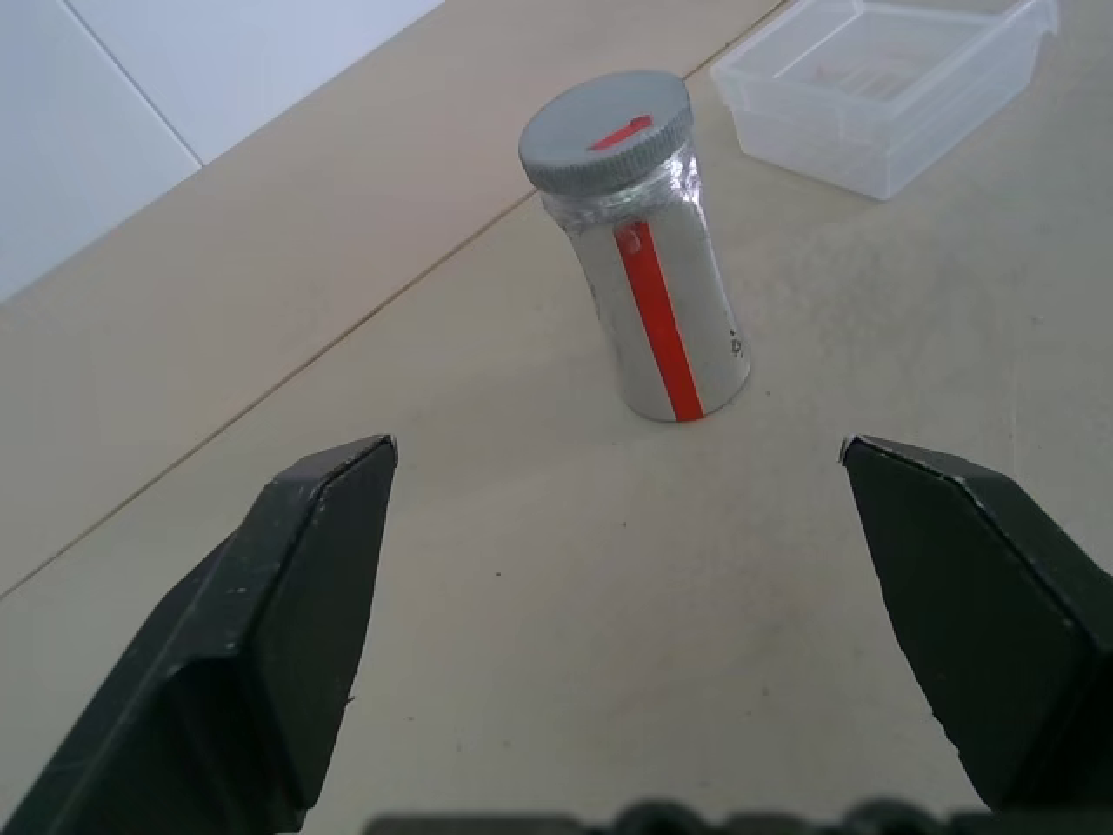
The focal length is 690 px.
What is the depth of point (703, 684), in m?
0.18
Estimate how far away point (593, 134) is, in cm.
18.3
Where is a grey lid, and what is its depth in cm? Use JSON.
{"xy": [588, 143], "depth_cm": 18.1}
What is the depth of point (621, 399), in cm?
26.1
